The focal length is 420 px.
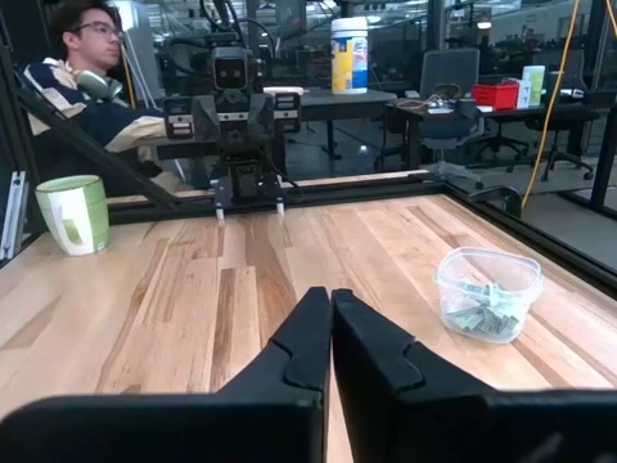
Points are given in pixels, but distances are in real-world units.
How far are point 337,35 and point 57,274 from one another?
3.668ft

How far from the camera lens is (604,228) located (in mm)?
2464

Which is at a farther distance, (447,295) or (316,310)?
(447,295)

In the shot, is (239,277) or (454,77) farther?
(454,77)

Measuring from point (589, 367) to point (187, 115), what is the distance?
0.517 metres

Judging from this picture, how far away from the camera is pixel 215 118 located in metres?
0.531

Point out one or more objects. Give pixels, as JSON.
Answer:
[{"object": "seated person", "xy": [88, 77]}]

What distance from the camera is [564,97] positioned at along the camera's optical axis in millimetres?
2542

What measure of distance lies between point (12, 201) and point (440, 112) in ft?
6.455

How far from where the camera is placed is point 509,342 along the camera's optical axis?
14.67 inches

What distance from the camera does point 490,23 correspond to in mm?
3141

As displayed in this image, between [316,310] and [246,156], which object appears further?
[246,156]

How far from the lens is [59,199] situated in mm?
531

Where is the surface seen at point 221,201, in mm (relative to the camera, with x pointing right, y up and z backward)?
(-148, 51, -700)

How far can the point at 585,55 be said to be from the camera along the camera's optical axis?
3.035m

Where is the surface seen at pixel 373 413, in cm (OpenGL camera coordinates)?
(1.1, -3.0, -6.9)

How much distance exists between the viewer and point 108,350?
373 mm

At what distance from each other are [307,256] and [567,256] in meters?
0.312
